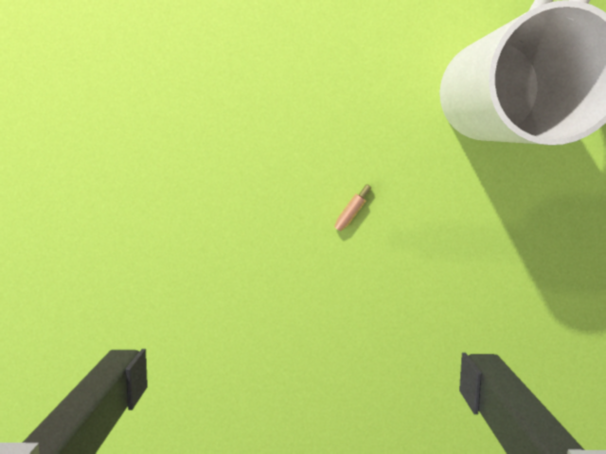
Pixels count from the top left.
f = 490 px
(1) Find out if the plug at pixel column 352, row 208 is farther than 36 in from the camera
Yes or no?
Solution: No
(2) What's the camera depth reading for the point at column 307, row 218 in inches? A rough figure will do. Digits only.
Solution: 15
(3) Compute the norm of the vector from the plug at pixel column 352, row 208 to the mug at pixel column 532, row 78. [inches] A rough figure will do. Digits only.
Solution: 6
